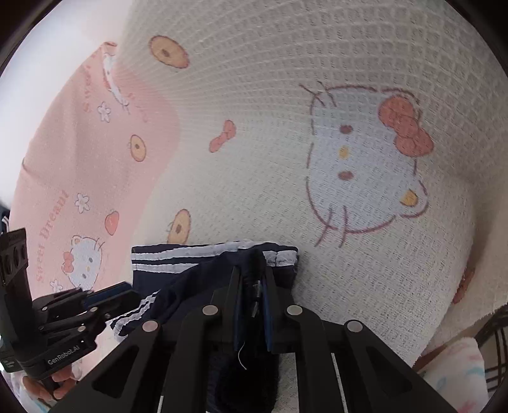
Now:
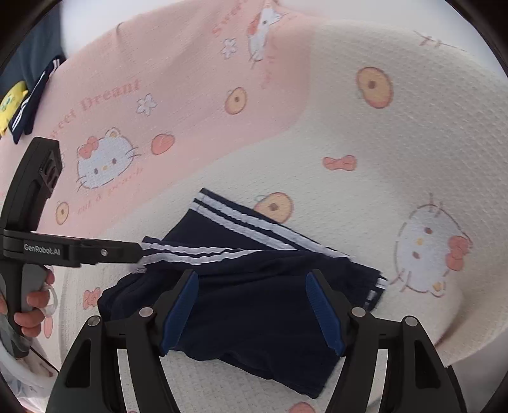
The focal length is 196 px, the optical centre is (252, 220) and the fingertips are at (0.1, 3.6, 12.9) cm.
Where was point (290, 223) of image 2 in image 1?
[190, 237]
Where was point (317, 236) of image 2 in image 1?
[213, 236]
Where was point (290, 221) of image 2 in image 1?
[190, 235]
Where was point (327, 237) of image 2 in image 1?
[221, 231]
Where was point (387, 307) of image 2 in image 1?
[324, 281]
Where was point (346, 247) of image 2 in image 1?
[242, 229]
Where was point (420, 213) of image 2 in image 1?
[318, 117]
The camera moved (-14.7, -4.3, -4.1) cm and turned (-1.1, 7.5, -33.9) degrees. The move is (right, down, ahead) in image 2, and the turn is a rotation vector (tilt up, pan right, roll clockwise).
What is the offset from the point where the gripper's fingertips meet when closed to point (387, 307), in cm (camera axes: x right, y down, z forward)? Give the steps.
In image 1: (324, 281)
Lens distortion: too large to triangulate
Depth by eye ≈ 17.7 cm
Right of the camera ≈ 16.2 cm
Down from the camera ≈ 10.4 cm
Offset = (right, down, depth) − fingertips = (16.2, 10.4, 17.7) − (0.1, 3.6, 12.9) = (16.1, 6.8, 4.8) cm
Between the fingers? no
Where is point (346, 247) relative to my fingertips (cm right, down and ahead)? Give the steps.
In image 1: (242, 229)
Lens distortion: too large to triangulate
Depth by eye ≈ 23.5 cm
Right of the camera ≈ 12.5 cm
Down from the camera ≈ 3.6 cm
Offset = (right, down, depth) − fingertips = (12.5, 3.6, 23.5) − (0.1, 3.6, 12.9) = (12.4, 0.0, 10.6) cm
Between the fingers? no
